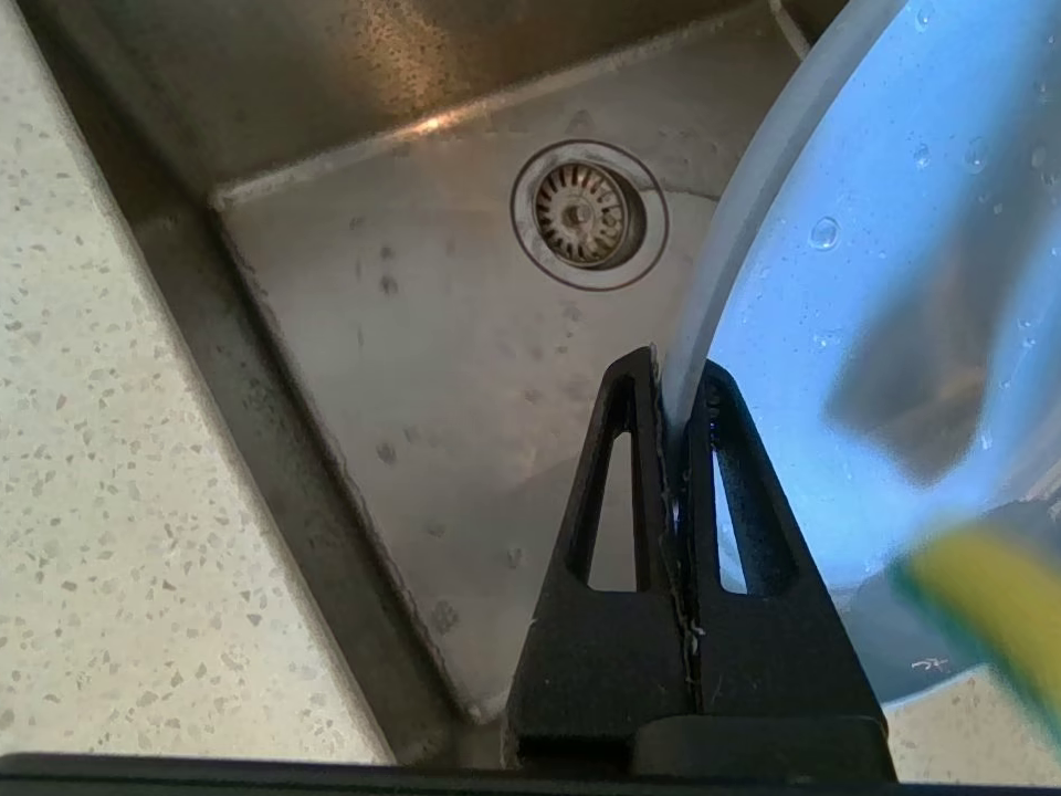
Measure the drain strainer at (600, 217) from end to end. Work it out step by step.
True size ≈ 11.8 cm
Edges: (513, 196), (665, 234)
Size in the image = √((665 − 513)² + (234 − 196)²) = 157 px
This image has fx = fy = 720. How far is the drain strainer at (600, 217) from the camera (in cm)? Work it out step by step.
Depth = focal length × true size ÷ size in the image = 720 × 11.8 ÷ 157 = 54.1 cm
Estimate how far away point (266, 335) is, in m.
0.457
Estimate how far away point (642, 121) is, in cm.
56.4
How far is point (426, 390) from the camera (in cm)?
48.1
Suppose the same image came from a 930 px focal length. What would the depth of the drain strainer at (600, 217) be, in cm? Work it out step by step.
Depth = focal length × true size ÷ size in the image = 930 × 11.8 ÷ 157 = 69.9 cm
